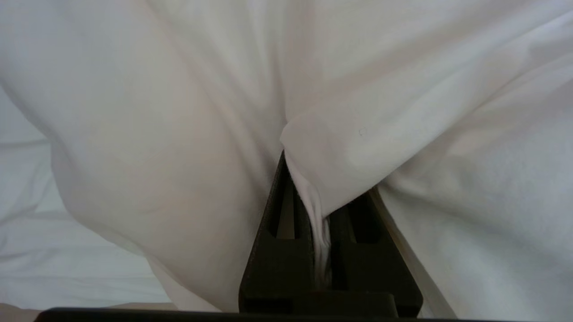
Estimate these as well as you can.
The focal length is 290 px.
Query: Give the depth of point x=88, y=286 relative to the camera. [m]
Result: 0.26
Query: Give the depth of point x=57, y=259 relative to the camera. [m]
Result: 0.24
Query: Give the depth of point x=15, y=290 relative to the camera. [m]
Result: 0.26
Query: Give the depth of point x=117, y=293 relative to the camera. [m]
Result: 0.26
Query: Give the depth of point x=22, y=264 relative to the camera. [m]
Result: 0.24
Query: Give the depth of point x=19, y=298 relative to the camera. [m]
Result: 0.27
